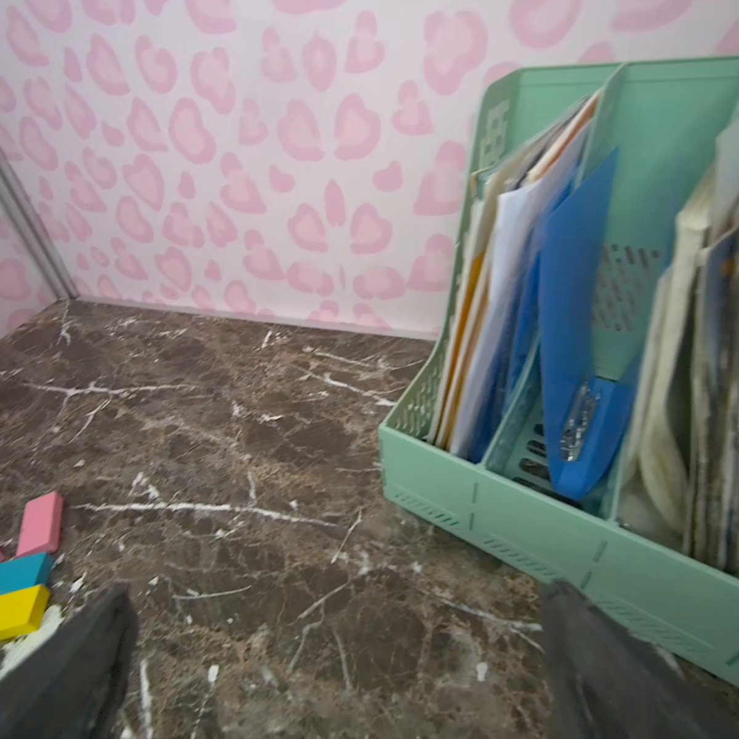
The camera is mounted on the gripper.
[request] Should the gripper go up or down in the onboard camera view so it's aimed squarely at the yellow block at (x=5, y=617)?
[reply] Down.
[request] does the tool need to go right to center on the blue brick at (x=21, y=573)
Answer yes or no.
[reply] No.
[request] Relative to my gripper, is the yellow block at (x=5, y=617) on the left or the right?
[reply] Left.
[request] How far forward along the gripper's axis does the yellow block at (x=5, y=617) sit relative to the gripper's fingertips in cm?
[reply] Roughly 15 centimetres.
[request] Compute the distance along the gripper's forward axis from the finger tips to the blue brick at (x=21, y=573). Answer in cm.
[reply] Roughly 19 centimetres.
